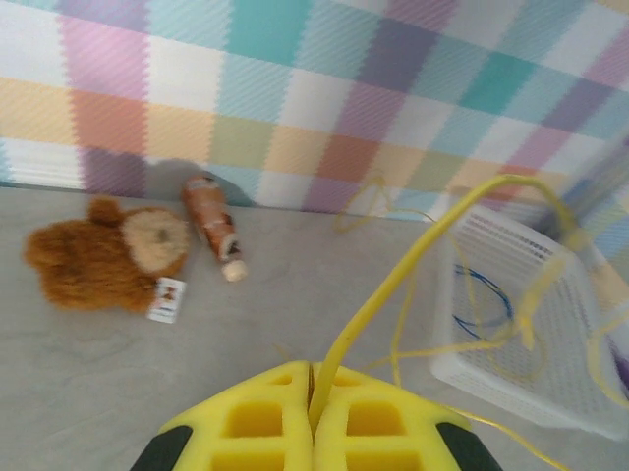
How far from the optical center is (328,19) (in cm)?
45.6

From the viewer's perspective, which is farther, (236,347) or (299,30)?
(236,347)

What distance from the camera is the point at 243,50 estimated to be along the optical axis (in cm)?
46.7

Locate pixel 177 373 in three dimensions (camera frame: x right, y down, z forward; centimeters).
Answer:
(-15.5, 16.1, 45.3)

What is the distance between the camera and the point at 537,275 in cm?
72.9

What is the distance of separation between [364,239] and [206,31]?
0.418m

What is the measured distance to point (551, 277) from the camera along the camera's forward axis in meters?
0.706

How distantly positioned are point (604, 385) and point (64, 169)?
2.688 ft

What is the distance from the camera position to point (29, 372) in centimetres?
40.7

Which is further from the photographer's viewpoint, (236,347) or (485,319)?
(485,319)

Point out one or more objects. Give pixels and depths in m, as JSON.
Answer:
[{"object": "basket", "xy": [511, 392], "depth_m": 0.467}]

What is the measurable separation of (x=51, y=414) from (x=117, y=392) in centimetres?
6.1

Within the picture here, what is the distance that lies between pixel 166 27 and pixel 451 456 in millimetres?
498

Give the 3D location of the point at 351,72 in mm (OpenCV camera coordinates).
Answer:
(57, -220, 514)

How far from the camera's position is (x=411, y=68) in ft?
1.720

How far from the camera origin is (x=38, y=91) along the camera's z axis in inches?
18.16

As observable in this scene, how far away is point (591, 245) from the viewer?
2.679 ft

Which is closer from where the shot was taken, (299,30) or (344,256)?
(299,30)
